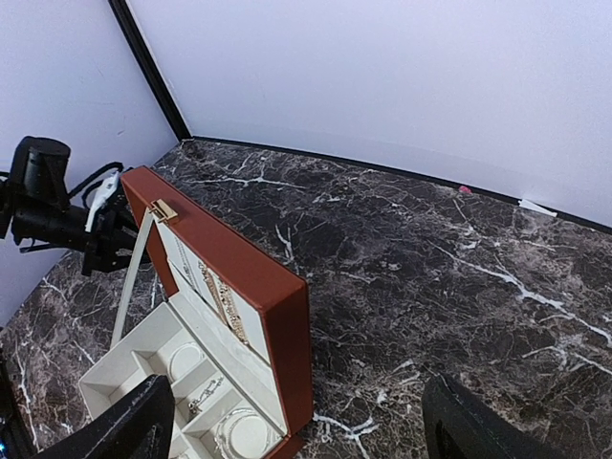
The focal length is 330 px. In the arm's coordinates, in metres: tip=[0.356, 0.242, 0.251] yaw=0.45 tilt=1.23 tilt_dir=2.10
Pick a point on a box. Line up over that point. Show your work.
Box: at (228, 338)
Spot straight below the gripper: (357, 455)
Error right in the image ≈ -0.103 m
Error up in the image ≈ 0.102 m
Image right, in the arm's axes = (cos(yaw), sin(yaw)) = (cos(0.45), sin(0.45)) = (0.900, 0.435)
Image up, in the arm's axes = (-sin(yaw), cos(yaw)) = (-0.435, 0.900)
Move = error right × image right + error up × image up = -0.103 × (0.900, 0.435) + 0.102 × (-0.435, 0.900) = (-0.137, 0.047) m
New position = tip + move = (0.356, 0.242) + (-0.137, 0.047) = (0.219, 0.289) m
Length of the move = √((-0.137)² + 0.047²) = 0.145 m
Lined up to begin with (within 0.02 m)? 0.145 ≥ 0.02, so no
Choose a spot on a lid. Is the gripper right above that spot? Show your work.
Lid: at (271, 329)
Spot straight below the gripper: (357, 455)
Error right in the image ≈ -0.023 m
Error up in the image ≈ 0.047 m
Image right, in the arm's axes = (cos(yaw), sin(yaw)) = (cos(0.45), sin(0.45)) = (0.900, 0.435)
Image up, in the arm's axes = (-sin(yaw), cos(yaw)) = (-0.435, 0.900)
Move = error right × image right + error up × image up = -0.023 × (0.900, 0.435) + 0.047 × (-0.435, 0.900) = (-0.041, 0.032) m
New position = tip + move = (0.356, 0.242) + (-0.041, 0.032) = (0.315, 0.274) m
Length of the move = √((-0.041)² + 0.032²) = 0.052 m
Lined up (within 0.02 m)? 0.052 ≥ 0.02, so no
